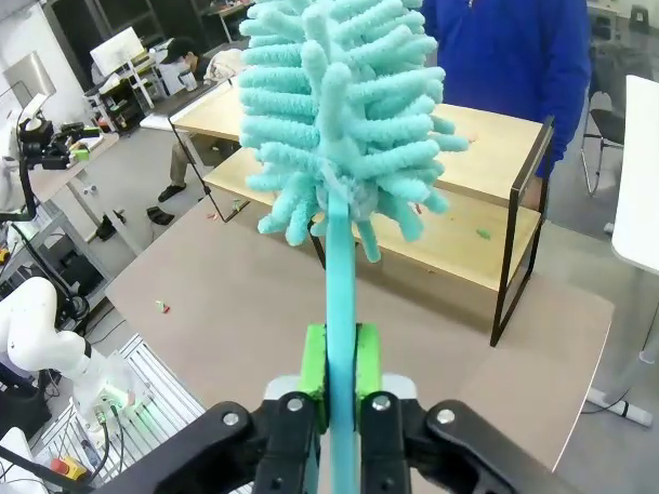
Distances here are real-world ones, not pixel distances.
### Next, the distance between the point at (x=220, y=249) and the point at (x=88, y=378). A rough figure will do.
51 cm

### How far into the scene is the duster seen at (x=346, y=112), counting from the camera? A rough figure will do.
11 cm

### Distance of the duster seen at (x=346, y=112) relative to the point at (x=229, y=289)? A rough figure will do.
87 cm

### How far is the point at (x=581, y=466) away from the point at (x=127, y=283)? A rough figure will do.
167 cm

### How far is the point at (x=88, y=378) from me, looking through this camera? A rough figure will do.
83 cm

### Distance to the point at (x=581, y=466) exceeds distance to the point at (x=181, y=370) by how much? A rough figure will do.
26 cm

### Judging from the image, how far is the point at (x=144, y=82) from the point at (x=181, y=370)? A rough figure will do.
495 cm

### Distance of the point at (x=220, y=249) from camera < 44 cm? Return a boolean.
false

